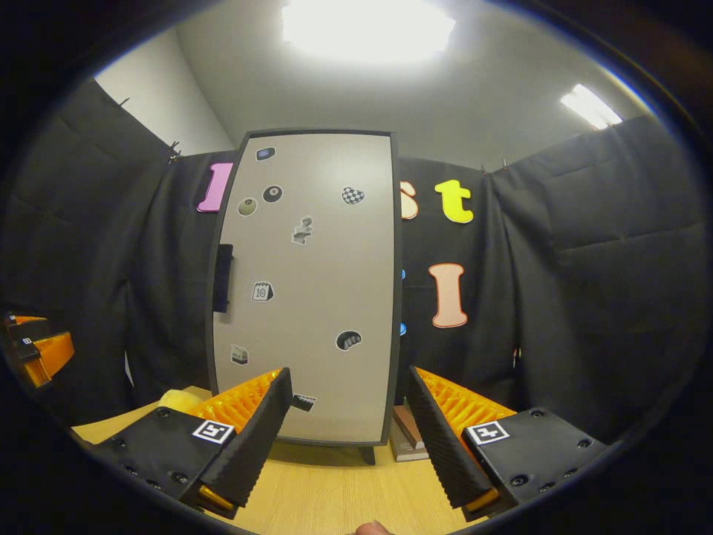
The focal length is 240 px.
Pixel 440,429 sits 7.7 centimeters from the camera.
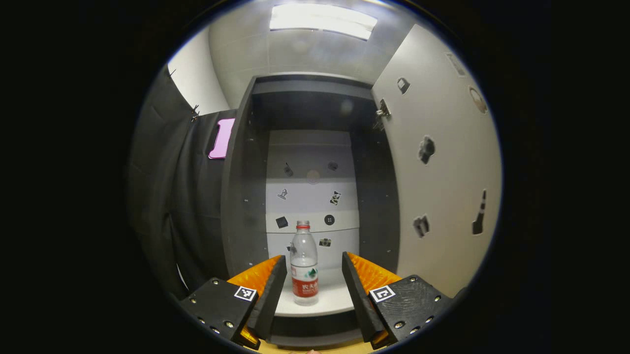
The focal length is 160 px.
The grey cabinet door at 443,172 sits 18.1 centimeters from the camera.
